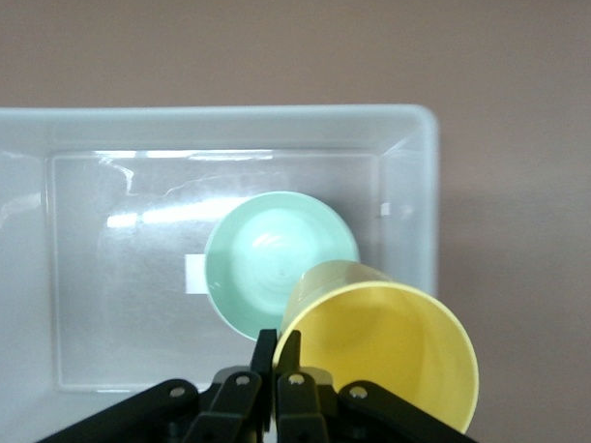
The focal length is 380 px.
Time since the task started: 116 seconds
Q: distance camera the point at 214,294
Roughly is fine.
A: 32 cm.
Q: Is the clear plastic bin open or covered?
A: The bin is open, with no lid on it.
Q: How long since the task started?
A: 116 seconds
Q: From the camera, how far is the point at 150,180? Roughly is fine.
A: 33 cm.
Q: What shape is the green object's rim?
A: The green object's rim is round.
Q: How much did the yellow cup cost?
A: I can't tell the yellow cup's price from the photo.
